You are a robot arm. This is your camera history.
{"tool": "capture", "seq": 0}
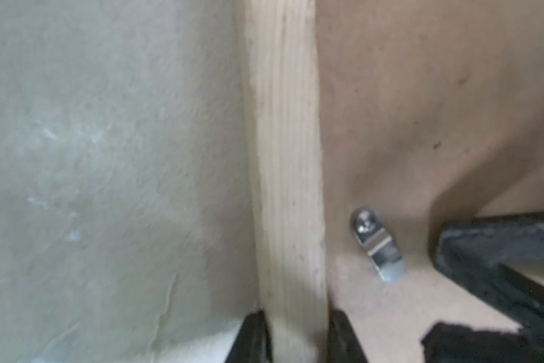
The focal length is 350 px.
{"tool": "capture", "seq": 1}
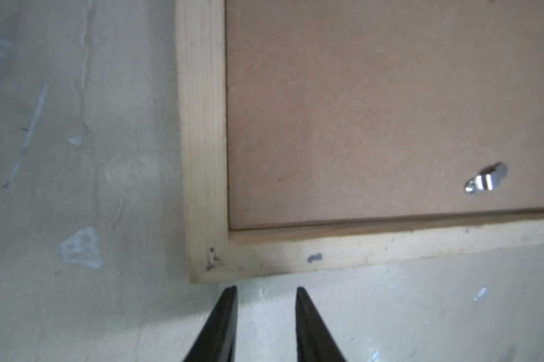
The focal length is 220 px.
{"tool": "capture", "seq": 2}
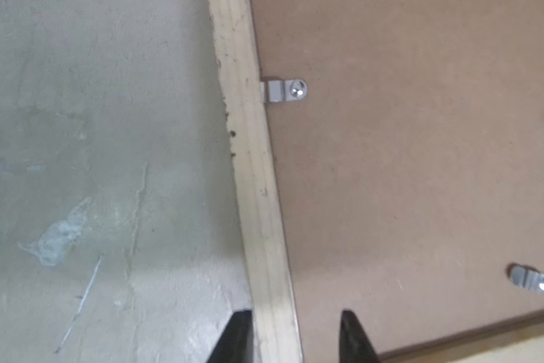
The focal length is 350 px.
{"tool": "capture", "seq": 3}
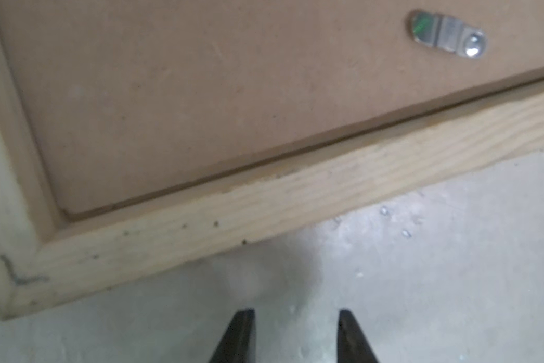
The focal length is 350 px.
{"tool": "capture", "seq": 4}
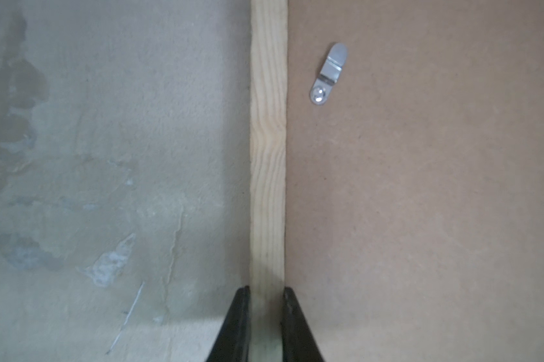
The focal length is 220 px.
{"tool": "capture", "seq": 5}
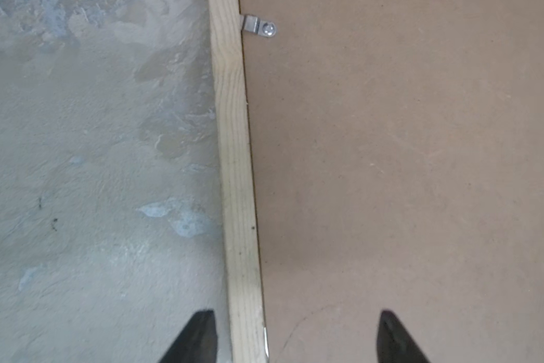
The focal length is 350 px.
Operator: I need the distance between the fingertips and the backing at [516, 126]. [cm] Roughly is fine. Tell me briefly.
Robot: About 17 centimetres from the backing at [516, 126].
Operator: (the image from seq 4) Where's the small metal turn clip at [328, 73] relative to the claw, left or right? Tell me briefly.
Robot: For the small metal turn clip at [328, 73], it's right.
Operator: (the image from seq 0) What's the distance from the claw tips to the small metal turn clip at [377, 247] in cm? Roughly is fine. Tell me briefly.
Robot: Looks like 3 centimetres.
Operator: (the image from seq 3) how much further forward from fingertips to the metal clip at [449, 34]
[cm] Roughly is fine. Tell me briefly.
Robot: Something like 4 centimetres.
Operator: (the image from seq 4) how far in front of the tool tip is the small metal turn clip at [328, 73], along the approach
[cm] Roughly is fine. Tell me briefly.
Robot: 5 centimetres along the approach axis.
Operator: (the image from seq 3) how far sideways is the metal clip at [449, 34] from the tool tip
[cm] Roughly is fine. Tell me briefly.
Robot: 5 centimetres to the right.
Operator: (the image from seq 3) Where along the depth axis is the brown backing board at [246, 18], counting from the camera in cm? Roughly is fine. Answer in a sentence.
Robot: The camera is 9 centimetres from the brown backing board at [246, 18].
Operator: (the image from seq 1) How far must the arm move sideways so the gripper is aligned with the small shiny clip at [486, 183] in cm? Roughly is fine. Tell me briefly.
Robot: Close to 12 centimetres to the right.
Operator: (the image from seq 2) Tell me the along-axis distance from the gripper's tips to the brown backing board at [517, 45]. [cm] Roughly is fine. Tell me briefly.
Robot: 10 centimetres from the fingertips.
